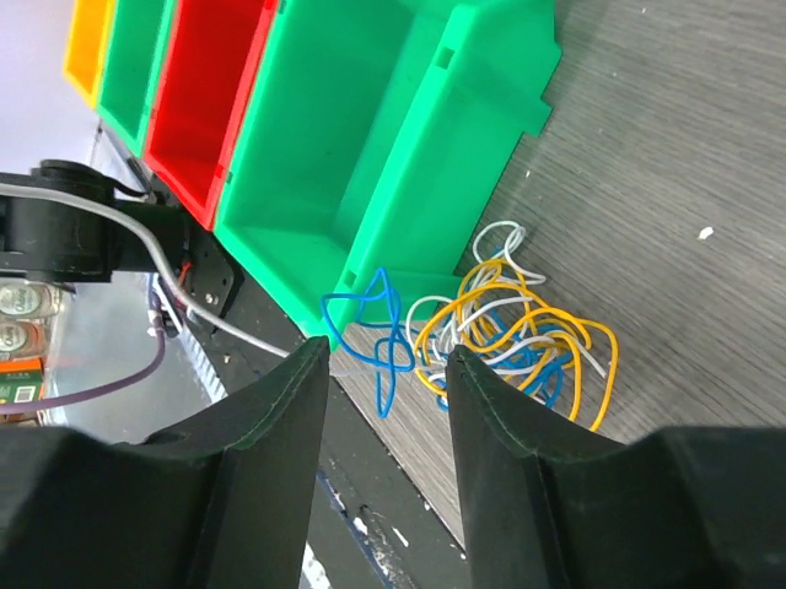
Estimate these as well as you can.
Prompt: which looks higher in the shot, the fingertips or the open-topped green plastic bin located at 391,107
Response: the open-topped green plastic bin located at 391,107

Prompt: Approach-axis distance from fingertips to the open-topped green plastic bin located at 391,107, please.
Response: 18.2 cm

